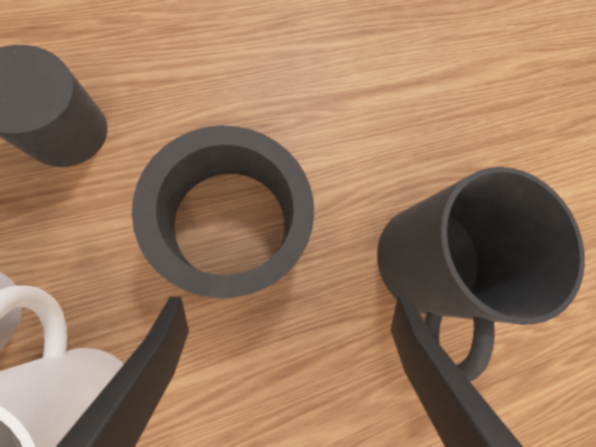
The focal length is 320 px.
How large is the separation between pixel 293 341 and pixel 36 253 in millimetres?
175

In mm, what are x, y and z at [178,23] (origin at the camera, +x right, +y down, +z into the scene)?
(-95, -158, 256)

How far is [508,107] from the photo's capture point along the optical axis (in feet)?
0.950

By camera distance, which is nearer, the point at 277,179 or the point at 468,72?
the point at 277,179

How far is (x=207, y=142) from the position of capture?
0.619 ft

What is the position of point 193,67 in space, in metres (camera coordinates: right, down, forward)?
(-0.081, -0.121, 0.250)

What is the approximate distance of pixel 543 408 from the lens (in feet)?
0.773

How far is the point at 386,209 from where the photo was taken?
0.820 feet

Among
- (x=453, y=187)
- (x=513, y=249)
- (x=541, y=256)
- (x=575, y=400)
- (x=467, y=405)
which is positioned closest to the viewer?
(x=467, y=405)

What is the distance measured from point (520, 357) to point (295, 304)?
0.569 ft

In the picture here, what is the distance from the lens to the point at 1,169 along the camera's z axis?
0.213 meters

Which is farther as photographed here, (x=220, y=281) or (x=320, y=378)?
(x=320, y=378)

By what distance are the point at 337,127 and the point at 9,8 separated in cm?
25.7

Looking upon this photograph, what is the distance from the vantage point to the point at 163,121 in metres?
0.237

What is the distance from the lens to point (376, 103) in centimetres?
26.9

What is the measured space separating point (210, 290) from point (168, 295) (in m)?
0.058

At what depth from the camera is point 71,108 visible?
185mm
